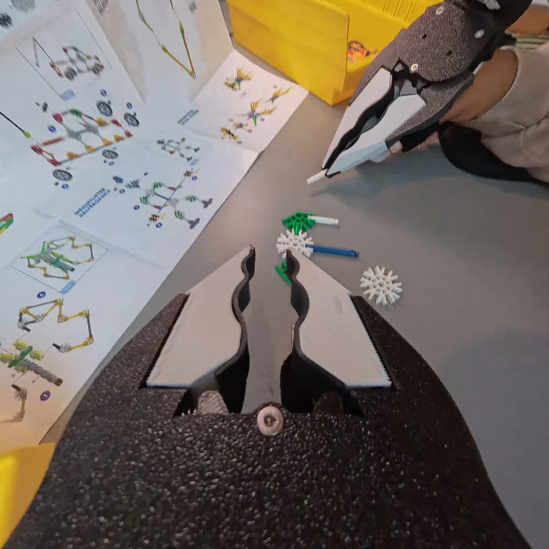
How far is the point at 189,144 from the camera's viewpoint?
0.307 m

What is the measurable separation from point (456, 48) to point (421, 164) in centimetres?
12.9

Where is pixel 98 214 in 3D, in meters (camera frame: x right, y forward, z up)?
(-0.191, 0.251, 0.066)

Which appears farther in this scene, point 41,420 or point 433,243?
point 433,243

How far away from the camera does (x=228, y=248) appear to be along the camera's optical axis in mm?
238

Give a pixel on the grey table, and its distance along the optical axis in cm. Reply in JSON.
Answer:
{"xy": [431, 326], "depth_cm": 20.7}

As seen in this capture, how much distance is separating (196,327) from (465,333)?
0.237m

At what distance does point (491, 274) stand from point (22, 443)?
0.419 meters

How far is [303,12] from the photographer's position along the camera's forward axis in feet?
0.972

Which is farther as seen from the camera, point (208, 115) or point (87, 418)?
point (208, 115)

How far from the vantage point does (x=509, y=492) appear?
6.22 inches

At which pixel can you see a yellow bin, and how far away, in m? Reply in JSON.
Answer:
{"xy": [297, 44], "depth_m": 0.334}

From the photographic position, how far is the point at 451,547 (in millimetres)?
37

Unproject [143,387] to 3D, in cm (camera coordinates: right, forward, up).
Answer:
(-3.6, 6.2, -3.1)

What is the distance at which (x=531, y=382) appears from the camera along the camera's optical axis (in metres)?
0.189

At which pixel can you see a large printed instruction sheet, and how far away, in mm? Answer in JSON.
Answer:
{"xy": [119, 178], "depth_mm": 275}

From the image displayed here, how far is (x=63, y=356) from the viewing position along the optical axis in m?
0.187

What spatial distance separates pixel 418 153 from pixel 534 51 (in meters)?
0.118

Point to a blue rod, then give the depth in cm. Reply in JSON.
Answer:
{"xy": [335, 252], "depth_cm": 23.5}

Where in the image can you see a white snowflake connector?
(295, 243)

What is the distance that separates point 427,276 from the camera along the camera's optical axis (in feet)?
0.754

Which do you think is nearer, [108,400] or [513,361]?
[108,400]
